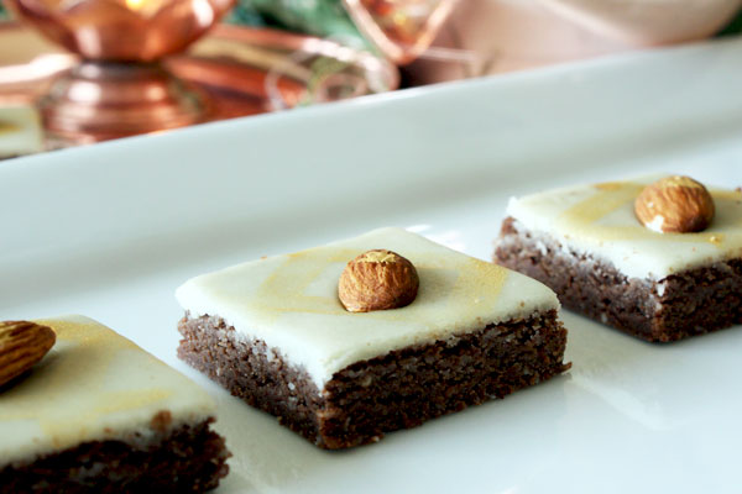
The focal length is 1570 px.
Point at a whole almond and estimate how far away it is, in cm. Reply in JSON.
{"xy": [675, 205], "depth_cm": 25.6}
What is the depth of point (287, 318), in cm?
22.4
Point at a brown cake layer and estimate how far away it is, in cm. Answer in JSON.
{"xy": [379, 378], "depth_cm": 22.1}
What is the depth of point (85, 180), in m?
0.285
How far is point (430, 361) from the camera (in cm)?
22.5
